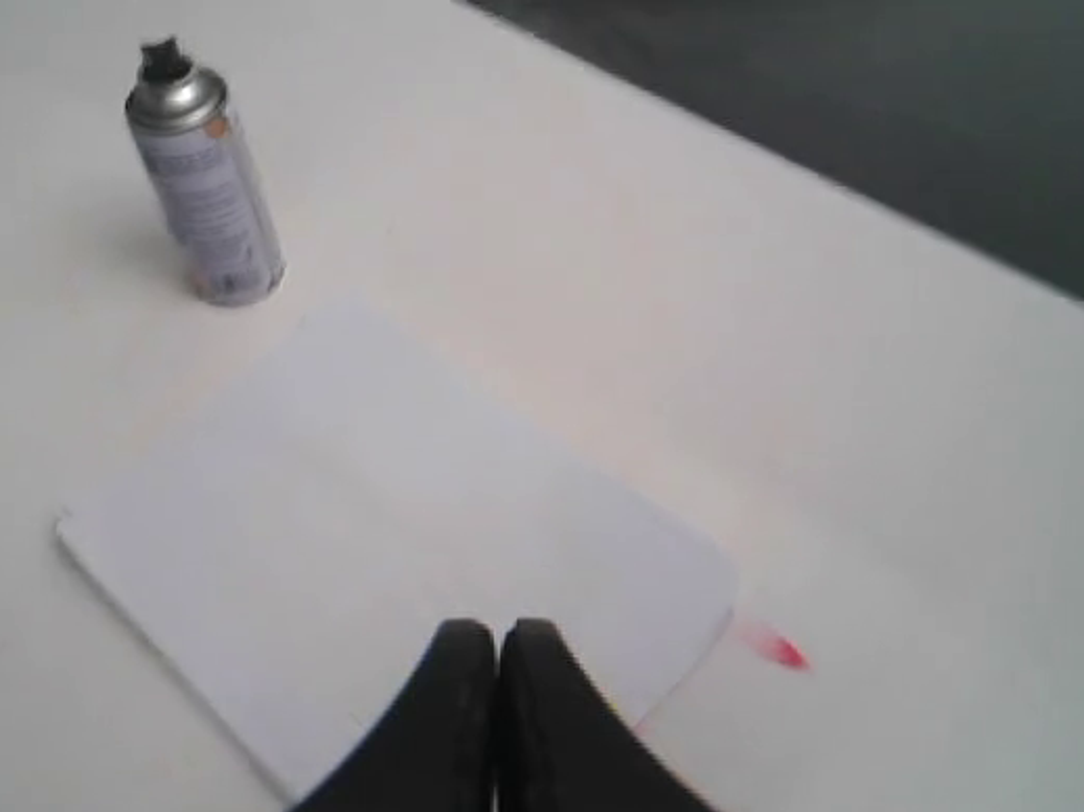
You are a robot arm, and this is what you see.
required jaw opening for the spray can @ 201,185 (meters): 0.059
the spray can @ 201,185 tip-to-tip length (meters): 0.163
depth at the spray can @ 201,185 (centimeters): 61.2
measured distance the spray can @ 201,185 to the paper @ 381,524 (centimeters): 23.1
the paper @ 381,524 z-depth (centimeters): 56.7
